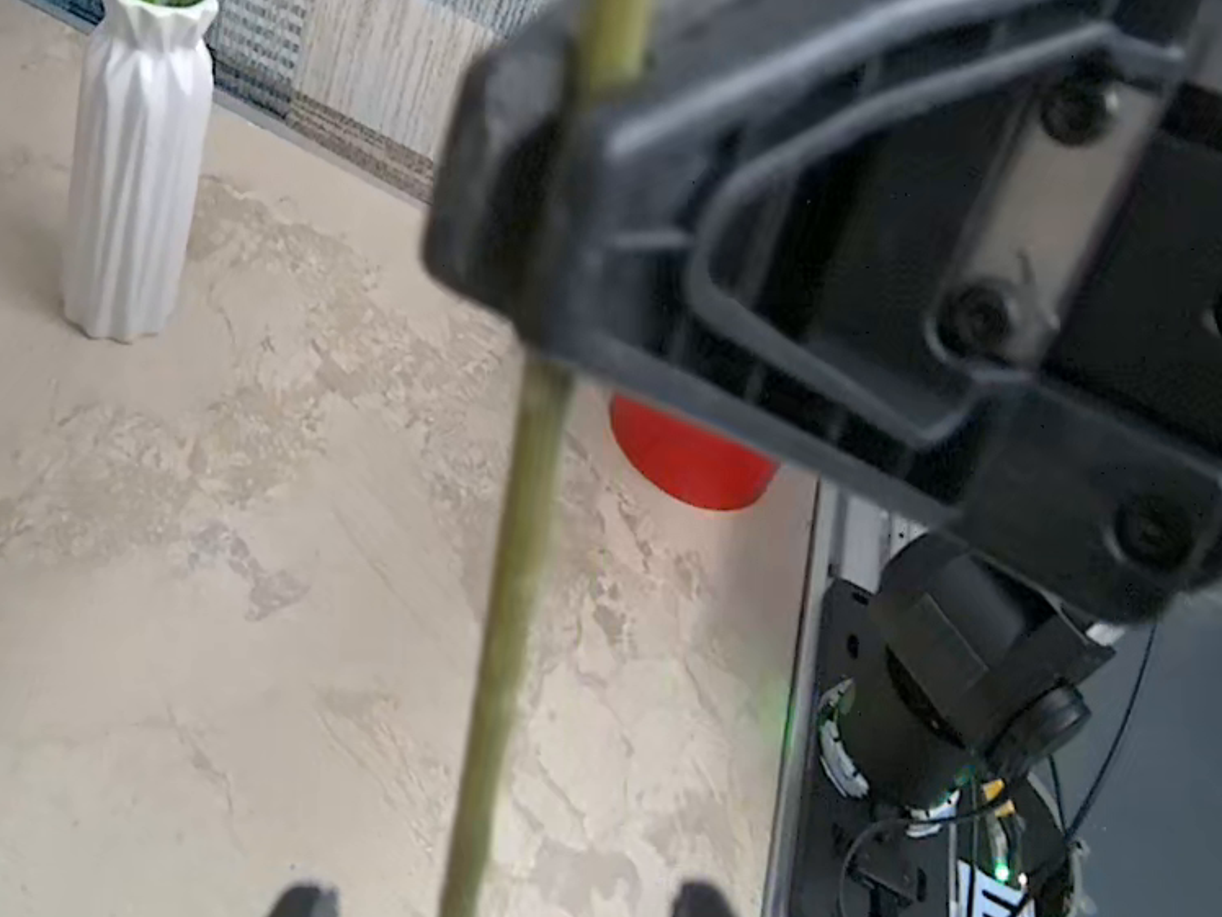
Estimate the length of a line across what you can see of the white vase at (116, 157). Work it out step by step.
True span ≈ 5.8 cm
Endpoints: (71, 153), (198, 166)
Span in pixels = √((198 - 71)² + (166 - 153)²) = 128 px
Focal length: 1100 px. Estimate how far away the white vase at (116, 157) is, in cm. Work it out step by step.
Distance from the camera = focal length × true span / span in pixels = 1100 × 5.8 / 128 = 49.8 cm
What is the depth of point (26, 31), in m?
0.764
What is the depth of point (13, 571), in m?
0.470
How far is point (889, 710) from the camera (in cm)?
49.5
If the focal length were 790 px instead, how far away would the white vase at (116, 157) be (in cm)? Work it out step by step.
Distance from the camera = focal length × true span / span in pixels = 790 × 5.8 / 128 = 35.8 cm
